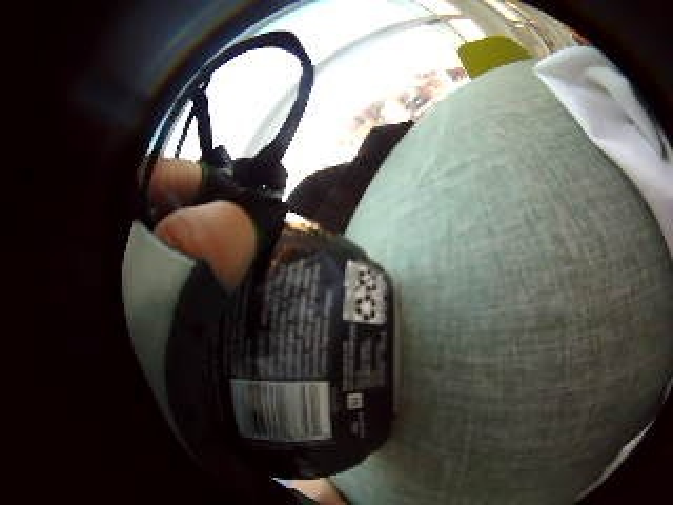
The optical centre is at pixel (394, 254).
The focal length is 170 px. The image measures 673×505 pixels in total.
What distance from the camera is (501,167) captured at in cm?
6.8

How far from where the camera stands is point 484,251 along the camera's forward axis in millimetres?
66

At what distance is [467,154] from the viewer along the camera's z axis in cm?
9.3

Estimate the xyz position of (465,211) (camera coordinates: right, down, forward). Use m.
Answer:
(0.037, -0.022, 0.083)

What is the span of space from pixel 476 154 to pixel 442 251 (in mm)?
65

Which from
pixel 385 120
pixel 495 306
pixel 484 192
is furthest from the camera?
pixel 385 120

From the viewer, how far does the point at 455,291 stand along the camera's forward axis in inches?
2.84

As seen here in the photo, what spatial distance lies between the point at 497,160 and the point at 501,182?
1.6 centimetres

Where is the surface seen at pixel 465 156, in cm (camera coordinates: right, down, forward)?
(4.6, -6.4, 9.5)

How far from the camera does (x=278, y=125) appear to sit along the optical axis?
0.902 meters

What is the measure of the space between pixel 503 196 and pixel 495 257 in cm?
2.9

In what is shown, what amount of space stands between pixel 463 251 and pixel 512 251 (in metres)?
0.024

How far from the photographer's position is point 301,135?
1478 mm

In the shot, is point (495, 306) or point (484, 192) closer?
point (495, 306)

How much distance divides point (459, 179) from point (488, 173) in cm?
2.2

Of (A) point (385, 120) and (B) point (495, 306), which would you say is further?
(A) point (385, 120)

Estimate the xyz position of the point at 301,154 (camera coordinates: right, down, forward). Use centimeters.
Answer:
(-108.5, -117.1, 160.5)

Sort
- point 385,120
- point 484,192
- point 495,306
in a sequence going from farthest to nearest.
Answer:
point 385,120, point 484,192, point 495,306

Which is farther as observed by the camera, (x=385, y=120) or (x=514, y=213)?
(x=385, y=120)

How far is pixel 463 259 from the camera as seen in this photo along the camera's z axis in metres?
0.074

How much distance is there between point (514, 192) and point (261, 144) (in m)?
1.587

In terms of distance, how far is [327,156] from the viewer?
1795 mm

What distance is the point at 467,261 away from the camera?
0.072 m
